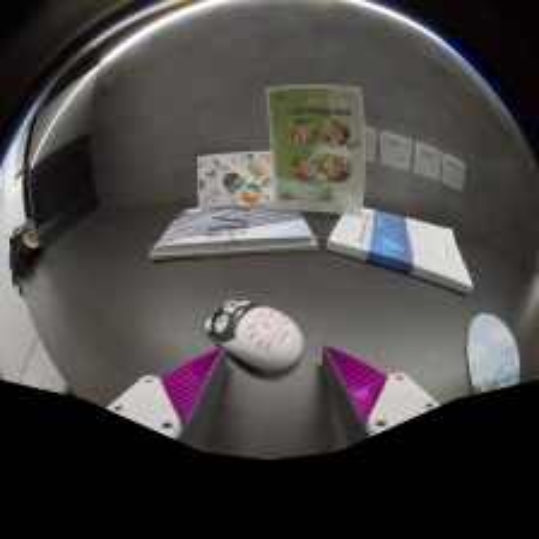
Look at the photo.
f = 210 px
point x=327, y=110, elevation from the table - 0.26 m
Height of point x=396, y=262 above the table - 0.02 m
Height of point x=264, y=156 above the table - 0.14 m
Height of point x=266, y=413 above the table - 0.00 m
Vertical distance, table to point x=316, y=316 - 0.00 m
